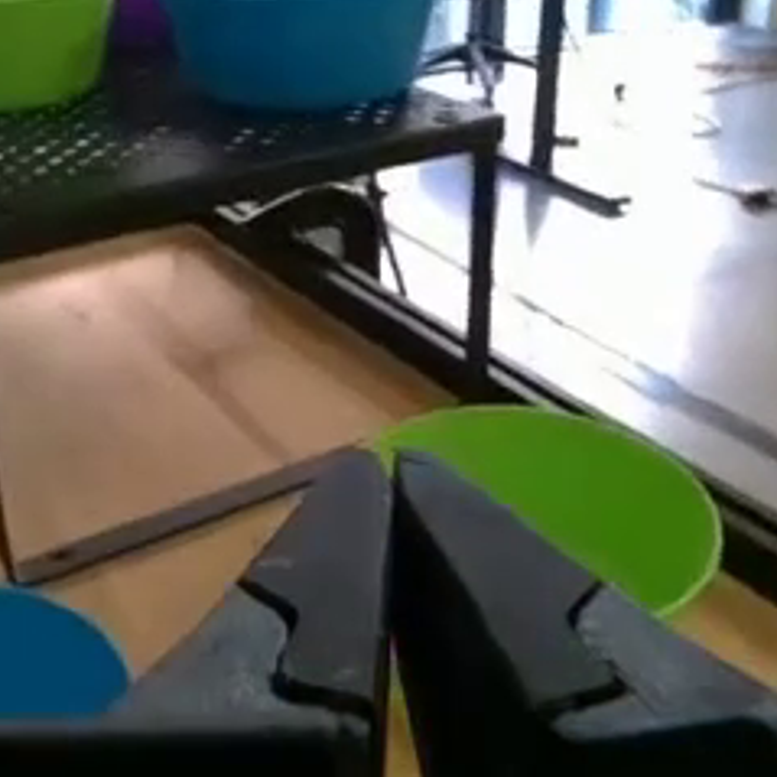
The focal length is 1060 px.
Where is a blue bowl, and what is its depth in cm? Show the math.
Pixel: (300, 27)
Opposite edges: (176, 38), (426, 26)
Apparent size = √((426 − 176)² + (38 − 26)²) = 250 px
Actual size ≈ 10.0 cm
Depth = focal length × actual size / apparent size = 1060 × 10.0 / 250 = 42.4 cm
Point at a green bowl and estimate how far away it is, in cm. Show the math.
Pixel: (596, 489)
Opposite edges: (446, 410), (716, 566)
Apparent size = √((716 − 446)² + (566 − 410)²) = 312 px
Actual size ≈ 10.7 cm
Depth = focal length × actual size / apparent size = 1060 × 10.7 / 312 = 36.4 cm
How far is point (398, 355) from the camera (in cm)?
52.4
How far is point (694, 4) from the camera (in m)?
5.071
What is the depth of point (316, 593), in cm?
7.2
